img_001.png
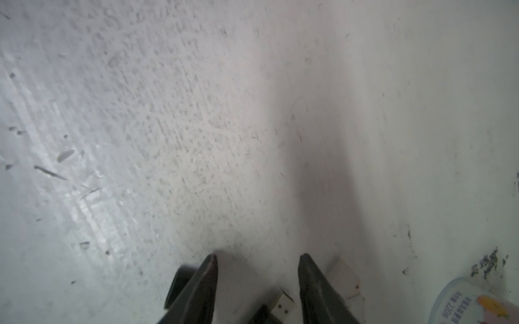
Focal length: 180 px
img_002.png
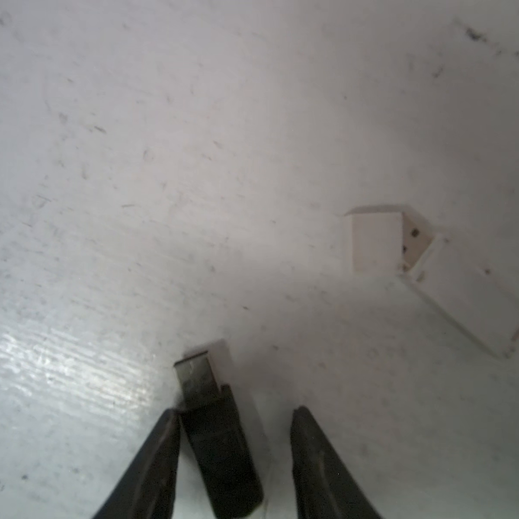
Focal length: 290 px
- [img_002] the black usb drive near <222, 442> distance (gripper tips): 0.7 centimetres.
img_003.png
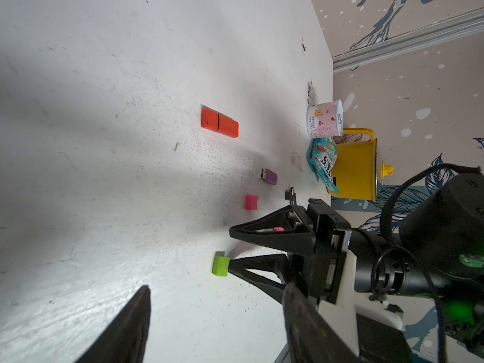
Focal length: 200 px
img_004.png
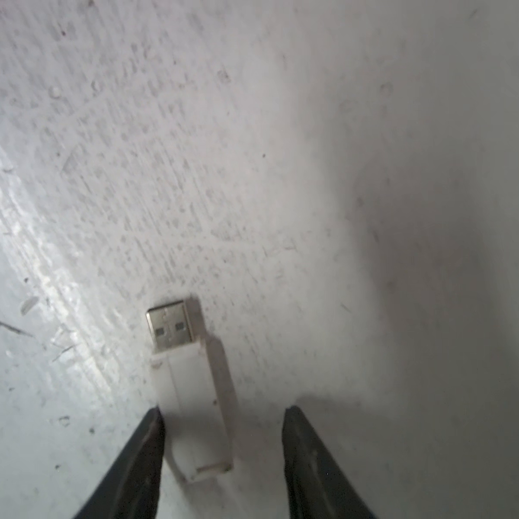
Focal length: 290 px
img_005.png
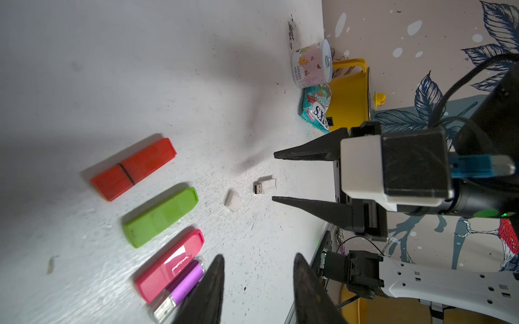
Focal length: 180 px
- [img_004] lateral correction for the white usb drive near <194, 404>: Left.
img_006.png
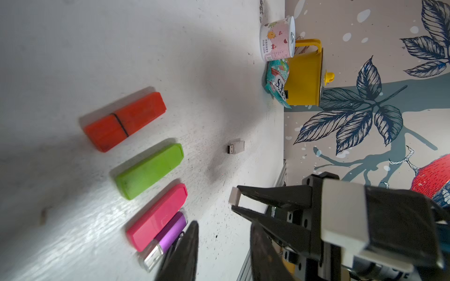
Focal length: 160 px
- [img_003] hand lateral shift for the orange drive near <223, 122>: Right 0.7 centimetres.
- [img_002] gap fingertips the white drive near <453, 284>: 8.0 centimetres.
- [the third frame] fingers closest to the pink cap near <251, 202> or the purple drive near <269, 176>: The pink cap.
